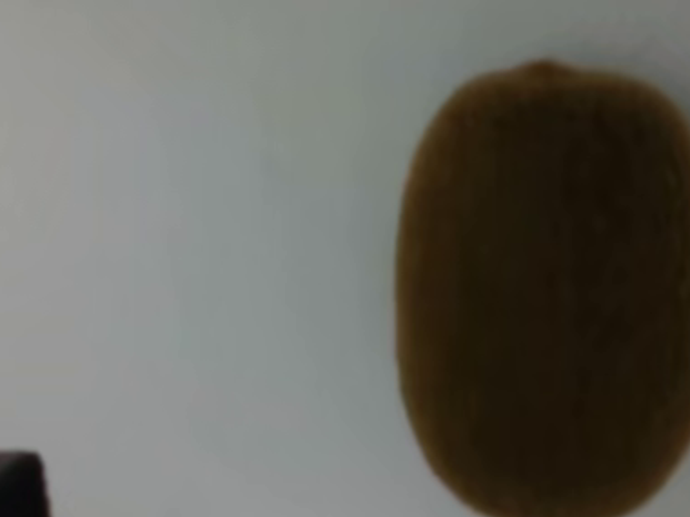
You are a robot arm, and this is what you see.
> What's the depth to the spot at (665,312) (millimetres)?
~175 millimetres
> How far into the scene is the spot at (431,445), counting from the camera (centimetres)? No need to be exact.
~18 centimetres
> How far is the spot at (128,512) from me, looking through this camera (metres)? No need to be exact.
~0.23 metres
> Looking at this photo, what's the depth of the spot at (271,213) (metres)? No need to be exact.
~0.22 metres
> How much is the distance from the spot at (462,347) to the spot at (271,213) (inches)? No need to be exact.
~2 inches
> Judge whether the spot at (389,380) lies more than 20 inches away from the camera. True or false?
False
